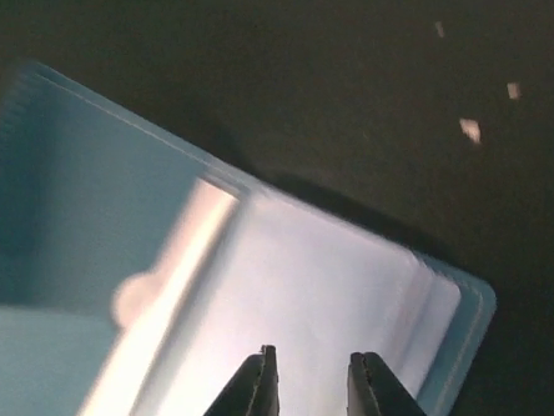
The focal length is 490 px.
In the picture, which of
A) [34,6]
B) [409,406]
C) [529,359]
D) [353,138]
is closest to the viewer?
[409,406]

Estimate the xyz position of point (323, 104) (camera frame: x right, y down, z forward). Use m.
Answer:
(0.016, -0.036, 0.168)

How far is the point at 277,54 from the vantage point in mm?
177

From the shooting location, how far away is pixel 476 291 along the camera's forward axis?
142 mm

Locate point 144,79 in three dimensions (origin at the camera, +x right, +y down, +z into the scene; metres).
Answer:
(-0.051, -0.050, 0.191)

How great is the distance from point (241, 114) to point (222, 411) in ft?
0.408

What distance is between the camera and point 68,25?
0.208 meters

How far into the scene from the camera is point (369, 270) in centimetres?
15.1

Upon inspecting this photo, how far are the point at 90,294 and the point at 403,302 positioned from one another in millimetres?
108

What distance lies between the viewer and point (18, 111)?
0.203 meters

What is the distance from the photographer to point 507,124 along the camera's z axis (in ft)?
0.490

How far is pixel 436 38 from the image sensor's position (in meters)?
0.162

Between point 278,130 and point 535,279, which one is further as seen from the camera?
point 278,130

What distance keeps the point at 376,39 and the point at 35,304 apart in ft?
0.506

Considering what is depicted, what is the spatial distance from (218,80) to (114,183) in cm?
5.4

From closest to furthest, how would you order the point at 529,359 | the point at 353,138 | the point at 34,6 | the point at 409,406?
the point at 409,406 → the point at 529,359 → the point at 353,138 → the point at 34,6

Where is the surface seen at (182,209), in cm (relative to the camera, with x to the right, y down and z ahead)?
(-3.3, 0.0, 17.3)

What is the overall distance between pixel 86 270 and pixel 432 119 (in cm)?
13.1

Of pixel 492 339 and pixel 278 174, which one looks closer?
pixel 492 339

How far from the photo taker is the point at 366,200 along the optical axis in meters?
0.157

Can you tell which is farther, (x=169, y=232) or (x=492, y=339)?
(x=169, y=232)

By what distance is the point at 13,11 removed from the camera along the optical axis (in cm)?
21.9

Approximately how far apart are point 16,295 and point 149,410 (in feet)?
0.222
